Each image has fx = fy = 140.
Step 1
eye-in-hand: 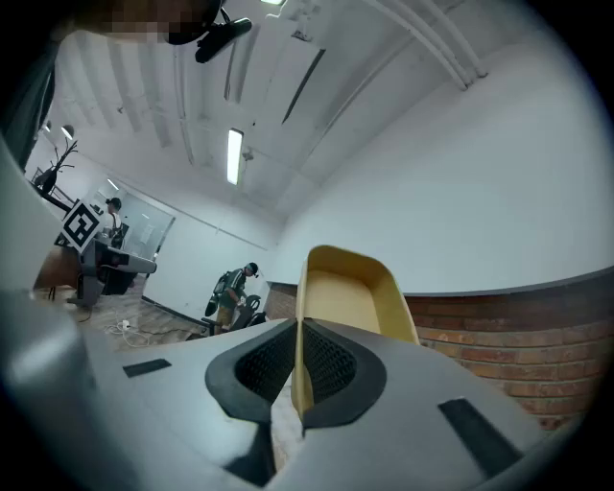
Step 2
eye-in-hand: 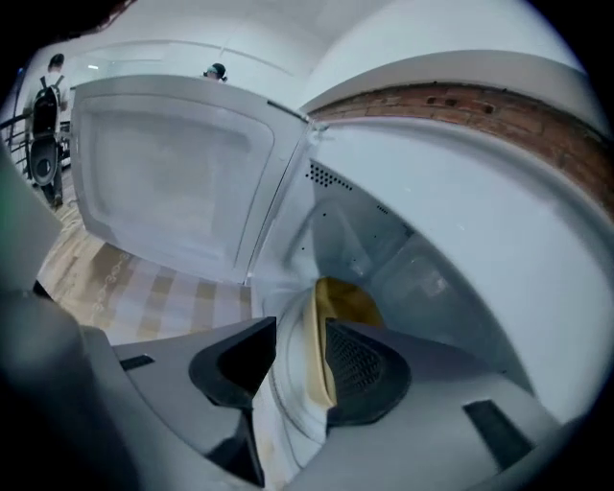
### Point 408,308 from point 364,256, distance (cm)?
Approx. 14 cm

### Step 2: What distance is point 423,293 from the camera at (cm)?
Approx. 22 cm

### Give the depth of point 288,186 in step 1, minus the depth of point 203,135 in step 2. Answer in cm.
258 cm

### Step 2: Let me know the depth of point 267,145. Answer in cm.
Approx. 11 cm

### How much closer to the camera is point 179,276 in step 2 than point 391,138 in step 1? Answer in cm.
92 cm

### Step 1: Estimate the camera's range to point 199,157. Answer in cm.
Approx. 258 cm

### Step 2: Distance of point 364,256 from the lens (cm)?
Approx. 26 cm

